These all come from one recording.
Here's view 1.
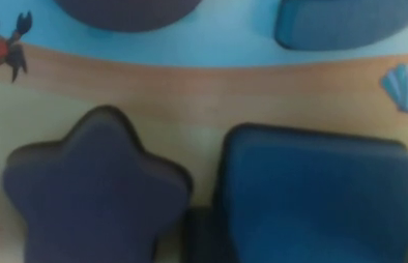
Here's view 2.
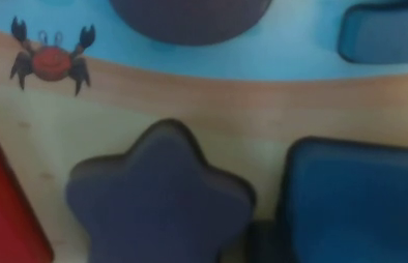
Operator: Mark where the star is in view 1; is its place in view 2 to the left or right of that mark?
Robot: right
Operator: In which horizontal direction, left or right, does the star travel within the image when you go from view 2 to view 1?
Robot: left
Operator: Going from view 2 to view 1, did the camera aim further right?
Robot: yes
